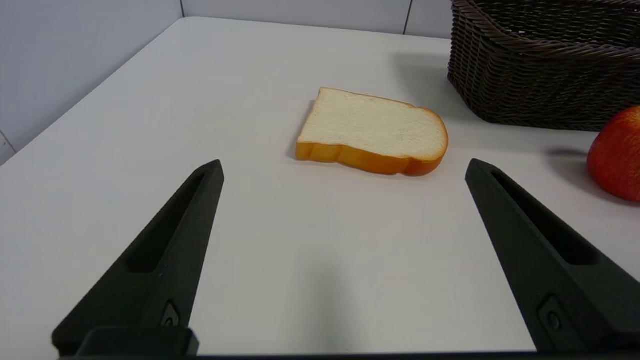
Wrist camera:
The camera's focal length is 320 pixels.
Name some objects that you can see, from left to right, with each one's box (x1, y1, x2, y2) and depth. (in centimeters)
bread slice: [296, 88, 448, 176], 29.5 cm
brown wicker basket: [448, 0, 640, 130], 29.8 cm
red apple: [587, 106, 640, 202], 27.4 cm

